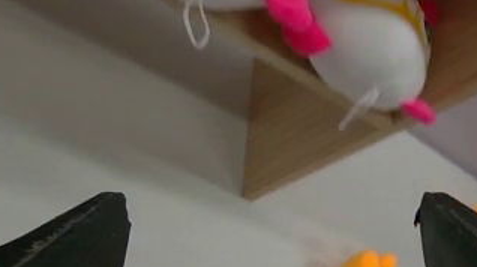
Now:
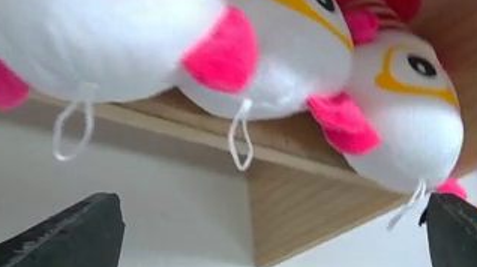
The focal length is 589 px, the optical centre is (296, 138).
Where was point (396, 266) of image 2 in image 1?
[378, 237]
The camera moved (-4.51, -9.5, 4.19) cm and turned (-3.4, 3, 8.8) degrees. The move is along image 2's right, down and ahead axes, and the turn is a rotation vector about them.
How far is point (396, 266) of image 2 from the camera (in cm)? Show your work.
Same point in image 1: (378, 237)
Lens distortion: small
With the camera's turn undone = (378, 237) rotated by (3.4, -3, -8.8) degrees = (358, 190)
Shift in y = 190 - 266 = -76 px
Pixels from centre = 190 - 138 = 52 px
Depth = (focal length * move down - pixels from centre * move ahead) / shift = (589 * (-9.5) - 52 * 4.19) / (-76) = (-5595.5 - 217.88) / (-76) = -5813.38 / (-76) = 76.5 cm
